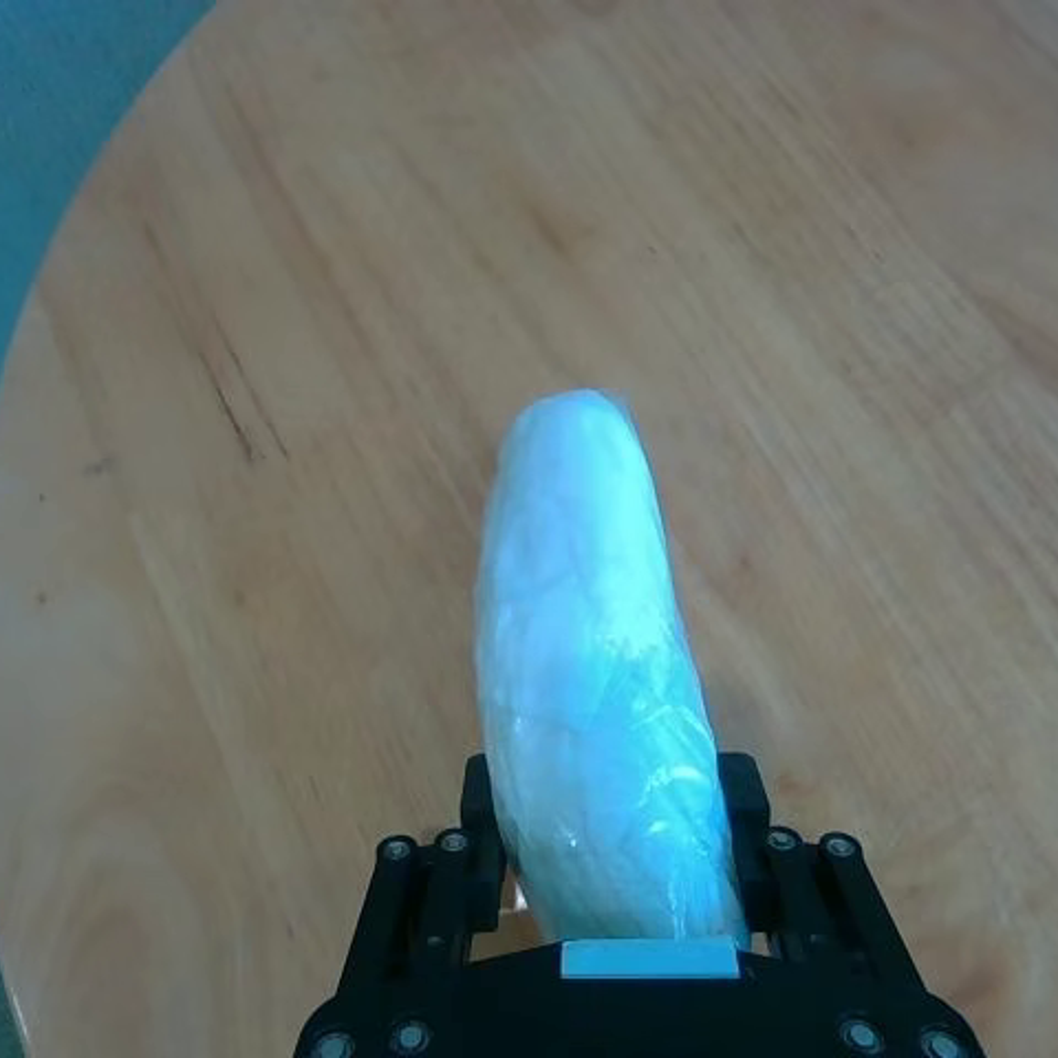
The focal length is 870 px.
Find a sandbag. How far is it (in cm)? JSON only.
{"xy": [587, 640], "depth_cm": 15.9}
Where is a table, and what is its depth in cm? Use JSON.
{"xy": [922, 333], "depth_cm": 23.4}
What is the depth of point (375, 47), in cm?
27.5
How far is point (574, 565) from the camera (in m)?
0.166
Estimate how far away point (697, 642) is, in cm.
20.6
